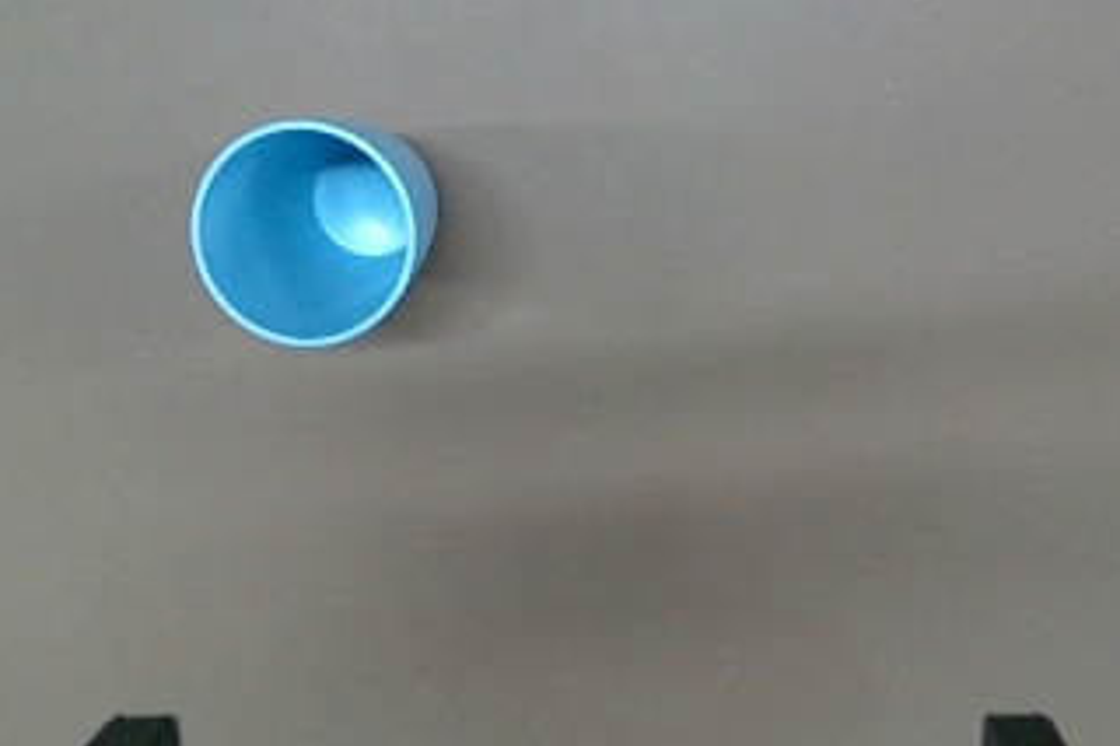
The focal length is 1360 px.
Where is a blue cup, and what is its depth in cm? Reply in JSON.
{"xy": [316, 236], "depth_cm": 56.5}
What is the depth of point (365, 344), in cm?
58.4
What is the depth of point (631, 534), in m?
0.597
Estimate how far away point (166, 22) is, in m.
0.563
